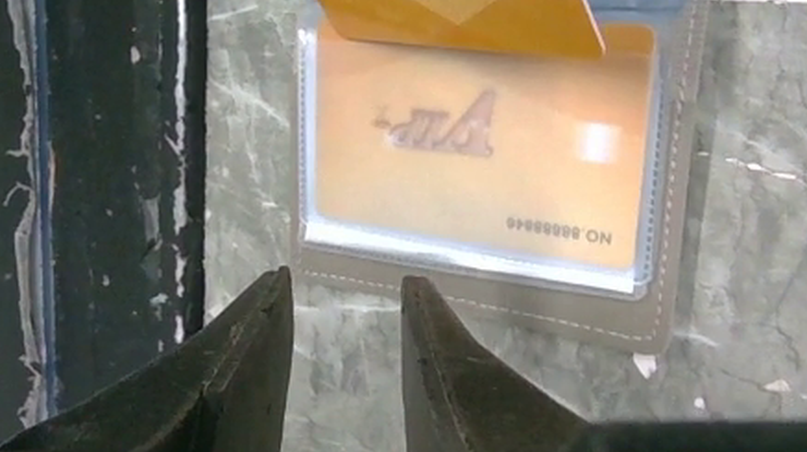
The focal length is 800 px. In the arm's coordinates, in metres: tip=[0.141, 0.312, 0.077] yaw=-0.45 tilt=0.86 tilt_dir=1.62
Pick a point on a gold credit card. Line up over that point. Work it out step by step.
Gold credit card: pixel (481, 150)
Going straight down, the gripper lands at: (458, 242)
Error right in the picture: about 0.006 m
Error up in the picture: about 0.023 m
Picture right, in the arm's axes = (cos(yaw), sin(yaw)) = (cos(-0.45), sin(-0.45)) = (0.900, -0.435)
Picture up, in the arm's axes = (-sin(yaw), cos(yaw)) = (0.435, 0.900)
Move = error right * picture right + error up * picture up = 0.006 * (0.900, -0.435) + 0.023 * (0.435, 0.900) = (0.015, 0.018) m
New position = tip + move = (0.141, 0.312) + (0.015, 0.018) = (0.156, 0.330) m
Length of the move = sqrt(0.015^2 + 0.018^2) = 0.023 m
Lined up to begin with (within 0.02 m)? 0.023 >= 0.02, so no
